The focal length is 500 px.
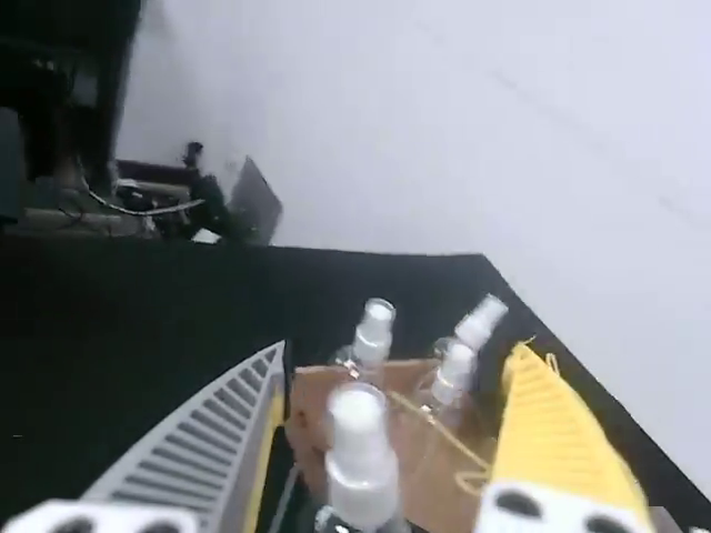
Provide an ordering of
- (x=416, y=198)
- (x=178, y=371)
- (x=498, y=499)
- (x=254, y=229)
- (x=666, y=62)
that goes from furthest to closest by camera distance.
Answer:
(x=254, y=229), (x=416, y=198), (x=666, y=62), (x=178, y=371), (x=498, y=499)

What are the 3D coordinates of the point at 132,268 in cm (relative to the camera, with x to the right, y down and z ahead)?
(-21.1, 0.7, 50.8)

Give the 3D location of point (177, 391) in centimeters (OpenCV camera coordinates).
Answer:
(-13.5, 10.6, 41.1)

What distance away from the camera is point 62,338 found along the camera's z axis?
41.3 centimetres

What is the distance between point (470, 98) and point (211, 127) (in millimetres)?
1184

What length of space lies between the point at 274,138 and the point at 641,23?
3.429 ft

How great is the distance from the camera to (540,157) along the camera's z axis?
792 mm

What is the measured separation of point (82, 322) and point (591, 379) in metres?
0.638

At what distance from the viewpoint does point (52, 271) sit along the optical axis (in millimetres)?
464

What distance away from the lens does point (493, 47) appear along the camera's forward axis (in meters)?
0.872

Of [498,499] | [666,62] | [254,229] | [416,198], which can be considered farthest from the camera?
[254,229]

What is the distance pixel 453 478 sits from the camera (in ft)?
1.459

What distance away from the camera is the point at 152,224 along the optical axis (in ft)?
6.939

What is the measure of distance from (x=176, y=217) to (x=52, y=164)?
1.691 ft

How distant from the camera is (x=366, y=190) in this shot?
117.2cm

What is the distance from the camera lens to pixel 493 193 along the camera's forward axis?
2.829 feet

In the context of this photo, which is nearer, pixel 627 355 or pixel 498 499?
pixel 498 499

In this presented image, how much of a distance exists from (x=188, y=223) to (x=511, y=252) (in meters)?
1.606

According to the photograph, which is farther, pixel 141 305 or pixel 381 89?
pixel 381 89

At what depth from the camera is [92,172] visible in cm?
217.2

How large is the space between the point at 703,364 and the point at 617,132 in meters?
0.320

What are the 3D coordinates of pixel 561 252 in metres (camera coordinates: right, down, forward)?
(0.327, -0.012, 0.760)
